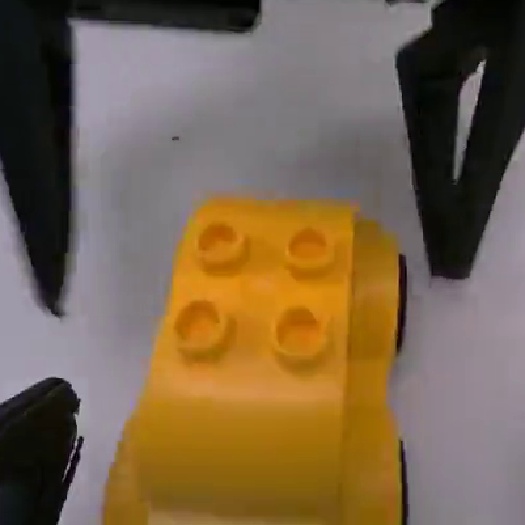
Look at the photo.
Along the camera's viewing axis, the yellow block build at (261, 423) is 8.2 centimeters out.
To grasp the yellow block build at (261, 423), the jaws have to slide left.
